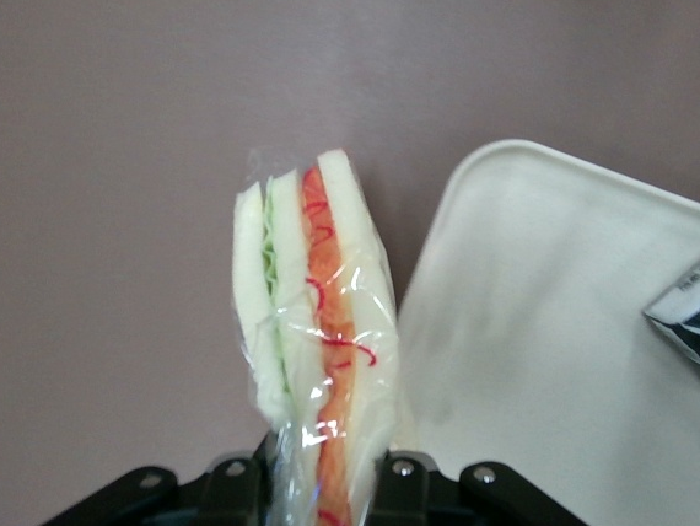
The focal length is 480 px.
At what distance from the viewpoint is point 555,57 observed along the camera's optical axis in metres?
0.23

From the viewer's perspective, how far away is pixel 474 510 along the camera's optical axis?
9.9 cm

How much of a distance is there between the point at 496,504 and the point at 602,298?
187 millimetres

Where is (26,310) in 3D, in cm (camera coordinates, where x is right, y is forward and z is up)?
(-19.2, 28.2, -2.8)

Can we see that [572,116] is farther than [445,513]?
Yes

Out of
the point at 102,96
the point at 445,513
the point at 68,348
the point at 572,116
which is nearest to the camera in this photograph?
the point at 445,513

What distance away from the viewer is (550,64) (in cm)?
23.1

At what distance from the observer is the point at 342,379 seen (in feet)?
0.42

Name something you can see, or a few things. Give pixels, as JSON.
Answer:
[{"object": "clear-wrapped sandwich", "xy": [312, 350]}]

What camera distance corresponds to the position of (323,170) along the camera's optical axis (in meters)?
0.18

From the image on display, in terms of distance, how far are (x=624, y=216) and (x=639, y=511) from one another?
0.17 meters

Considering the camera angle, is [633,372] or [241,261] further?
[633,372]

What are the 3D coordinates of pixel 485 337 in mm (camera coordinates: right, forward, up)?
(74, 256, -41)

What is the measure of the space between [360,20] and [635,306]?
206 mm

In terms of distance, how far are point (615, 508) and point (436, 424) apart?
0.12 metres

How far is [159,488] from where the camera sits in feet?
0.34

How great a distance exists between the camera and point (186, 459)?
0.953 ft

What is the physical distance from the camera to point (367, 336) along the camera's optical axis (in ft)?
0.45
